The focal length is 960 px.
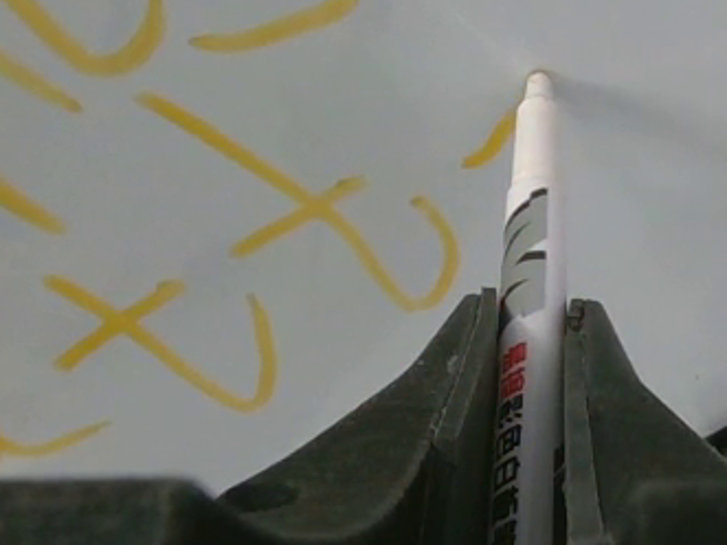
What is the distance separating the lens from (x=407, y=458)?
86 mm

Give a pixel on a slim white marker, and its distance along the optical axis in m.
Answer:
[528, 174], 0.156 m

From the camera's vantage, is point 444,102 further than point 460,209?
No

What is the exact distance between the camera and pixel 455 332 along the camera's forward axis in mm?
126

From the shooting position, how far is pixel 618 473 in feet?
0.259

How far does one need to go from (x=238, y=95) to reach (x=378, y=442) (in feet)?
0.320

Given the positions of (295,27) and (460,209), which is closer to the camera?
(295,27)

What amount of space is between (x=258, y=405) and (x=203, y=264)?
0.165 ft

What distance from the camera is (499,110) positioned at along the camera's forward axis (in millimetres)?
185

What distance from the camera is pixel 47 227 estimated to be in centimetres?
19.0

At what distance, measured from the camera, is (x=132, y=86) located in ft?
0.556

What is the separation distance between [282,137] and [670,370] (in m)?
0.140

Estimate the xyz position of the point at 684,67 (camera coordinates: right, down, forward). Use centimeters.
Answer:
(6.5, -4.2, 18.5)

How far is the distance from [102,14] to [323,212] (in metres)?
0.058

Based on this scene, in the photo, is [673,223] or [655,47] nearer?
[655,47]

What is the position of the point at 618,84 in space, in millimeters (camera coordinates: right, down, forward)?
(51, -38, 185)

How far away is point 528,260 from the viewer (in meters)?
0.142

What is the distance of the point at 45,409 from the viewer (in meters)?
0.228
